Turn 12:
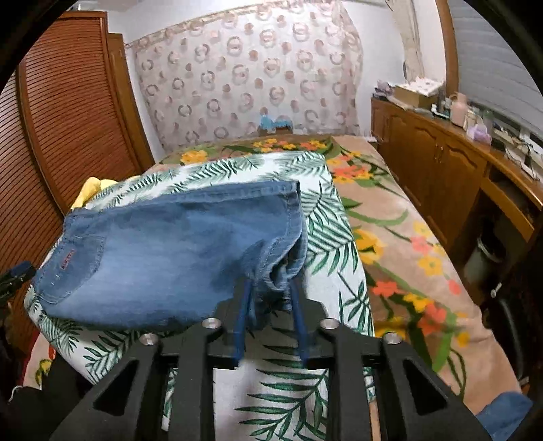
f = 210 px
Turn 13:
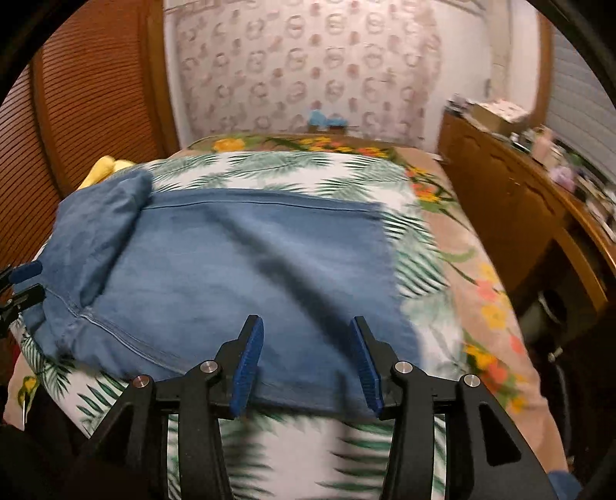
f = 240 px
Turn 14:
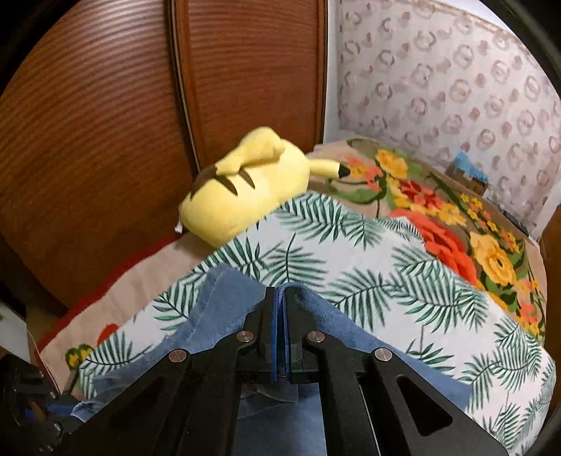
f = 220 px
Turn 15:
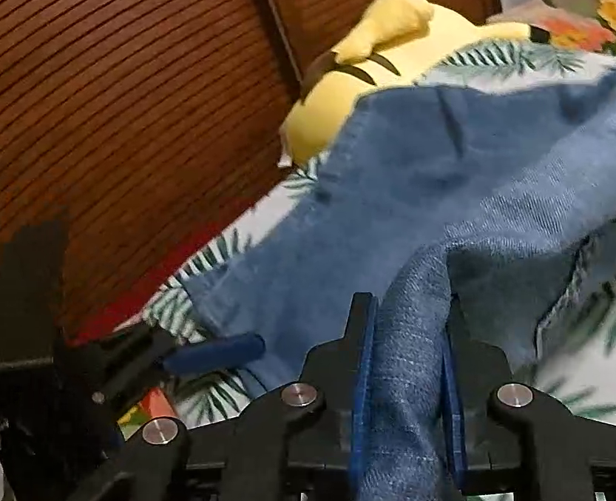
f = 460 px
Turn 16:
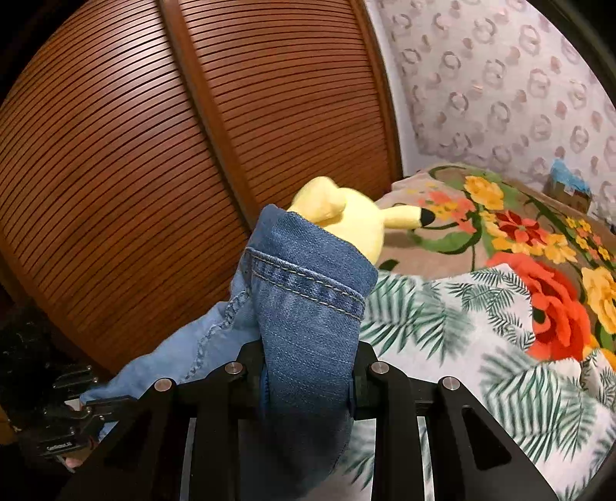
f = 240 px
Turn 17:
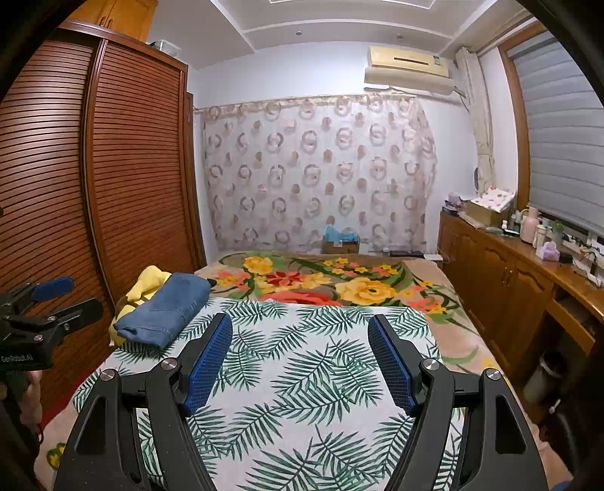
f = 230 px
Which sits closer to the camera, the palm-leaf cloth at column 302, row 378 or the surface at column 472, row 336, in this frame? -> palm-leaf cloth at column 302, row 378
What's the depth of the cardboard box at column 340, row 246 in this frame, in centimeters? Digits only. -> 200.7
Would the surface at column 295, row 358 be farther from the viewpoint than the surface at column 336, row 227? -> no
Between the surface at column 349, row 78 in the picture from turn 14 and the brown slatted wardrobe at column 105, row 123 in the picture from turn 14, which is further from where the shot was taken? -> surface at column 349, row 78 in the picture from turn 14
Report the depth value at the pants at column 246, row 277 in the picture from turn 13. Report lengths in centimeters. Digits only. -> 17.8
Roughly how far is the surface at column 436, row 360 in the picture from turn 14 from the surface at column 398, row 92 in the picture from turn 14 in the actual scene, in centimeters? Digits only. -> 187.1
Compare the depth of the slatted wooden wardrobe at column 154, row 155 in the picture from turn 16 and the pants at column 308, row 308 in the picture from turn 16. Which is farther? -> slatted wooden wardrobe
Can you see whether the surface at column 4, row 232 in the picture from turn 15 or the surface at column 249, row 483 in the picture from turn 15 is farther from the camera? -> surface at column 4, row 232 in the picture from turn 15
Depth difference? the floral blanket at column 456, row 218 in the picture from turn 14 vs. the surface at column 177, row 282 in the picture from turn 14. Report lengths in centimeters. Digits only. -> 46.3
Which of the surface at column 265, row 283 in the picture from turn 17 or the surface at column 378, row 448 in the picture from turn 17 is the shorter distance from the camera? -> surface at column 378, row 448 in the picture from turn 17
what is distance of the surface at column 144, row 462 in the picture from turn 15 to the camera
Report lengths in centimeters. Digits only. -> 7.4
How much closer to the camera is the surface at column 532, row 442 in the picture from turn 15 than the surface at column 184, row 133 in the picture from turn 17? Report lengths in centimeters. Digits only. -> 109.4
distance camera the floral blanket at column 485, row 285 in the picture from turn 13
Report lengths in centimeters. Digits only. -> 50.0
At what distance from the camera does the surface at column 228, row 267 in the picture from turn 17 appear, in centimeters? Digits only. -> 146.6
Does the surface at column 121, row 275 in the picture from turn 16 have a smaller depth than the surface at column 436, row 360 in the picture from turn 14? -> no
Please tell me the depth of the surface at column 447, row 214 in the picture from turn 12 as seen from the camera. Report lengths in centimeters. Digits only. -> 95.2
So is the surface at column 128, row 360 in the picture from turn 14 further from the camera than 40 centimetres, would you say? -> no
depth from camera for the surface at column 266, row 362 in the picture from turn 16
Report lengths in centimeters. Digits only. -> 8.9
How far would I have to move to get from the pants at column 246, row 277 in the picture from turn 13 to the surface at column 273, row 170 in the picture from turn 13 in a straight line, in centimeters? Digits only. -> 18.6
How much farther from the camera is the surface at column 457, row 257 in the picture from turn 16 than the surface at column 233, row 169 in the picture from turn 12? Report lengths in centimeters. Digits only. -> 15.8
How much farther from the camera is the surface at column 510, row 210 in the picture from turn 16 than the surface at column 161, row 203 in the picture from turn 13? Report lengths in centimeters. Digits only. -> 40.2
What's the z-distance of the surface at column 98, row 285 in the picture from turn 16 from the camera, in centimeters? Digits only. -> 42.6
